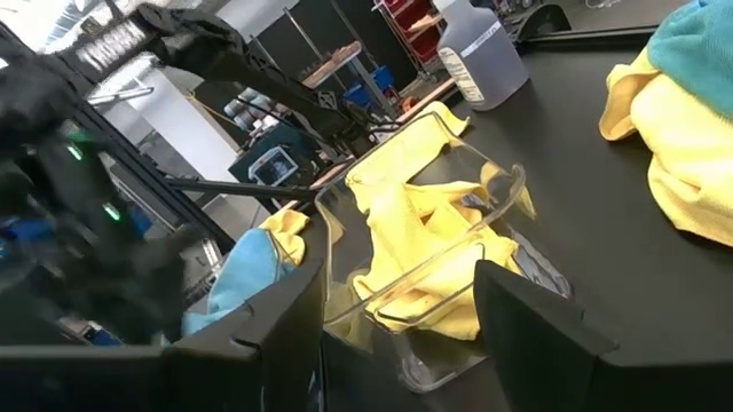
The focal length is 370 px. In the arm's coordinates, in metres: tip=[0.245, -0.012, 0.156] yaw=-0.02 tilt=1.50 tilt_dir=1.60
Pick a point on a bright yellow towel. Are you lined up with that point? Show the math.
Bright yellow towel: at (418, 221)
Going straight down, the gripper lands: below the picture
Offset right in the picture ≈ -0.020 m
Offset up in the picture ≈ 0.173 m
Picture right, in the arm's axes = (cos(yaw), sin(yaw)) = (cos(-0.02), sin(-0.02)) = (1.000, -0.020)
Picture up, in the arm's axes = (-sin(yaw), cos(yaw)) = (0.020, 1.000)
Move = offset right × picture right + offset up × picture up = -0.020 × (1.000, -0.020) + 0.173 × (0.020, 1.000) = (-0.017, 0.173) m
New position = tip + move = (0.245, -0.012) + (-0.017, 0.173) = (0.228, 0.161) m
Length of the move = √((-0.017)² + 0.173²) = 0.174 m
Lined up (within 0.02 m)? 0.174 ≥ 0.02, so no
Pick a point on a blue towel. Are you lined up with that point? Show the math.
Blue towel: at (691, 44)
Going straight down, the gripper lands: below the picture
Offset right in the picture ≈ 0.228 m
Offset up in the picture ≈ 0.228 m
Picture right, in the arm's axes = (cos(yaw), sin(yaw)) = (cos(-0.02), sin(-0.02)) = (1.000, -0.020)
Picture up, in the arm's axes = (-sin(yaw), cos(yaw)) = (0.020, 1.000)
Move = offset right × picture right + offset up × picture up = 0.228 × (1.000, -0.020) + 0.228 × (0.020, 1.000) = (0.233, 0.223) m
New position = tip + move = (0.245, -0.012) + (0.233, 0.223) = (0.478, 0.211) m
Length of the move = √(0.233² + 0.223²) = 0.323 m
Lined up (within 0.02 m)? 0.323 ≥ 0.02, so no
